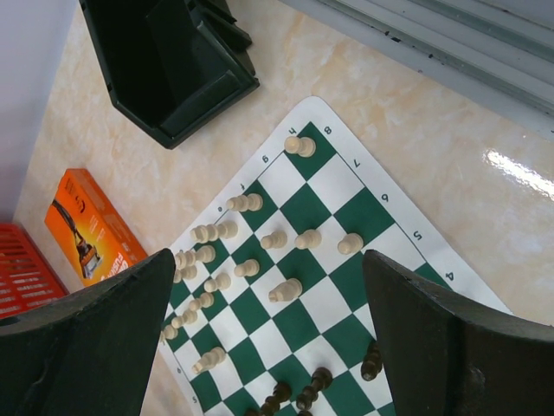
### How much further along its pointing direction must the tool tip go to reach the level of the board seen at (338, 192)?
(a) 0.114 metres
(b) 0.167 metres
(a)

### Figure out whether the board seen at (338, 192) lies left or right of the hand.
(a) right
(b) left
(a)

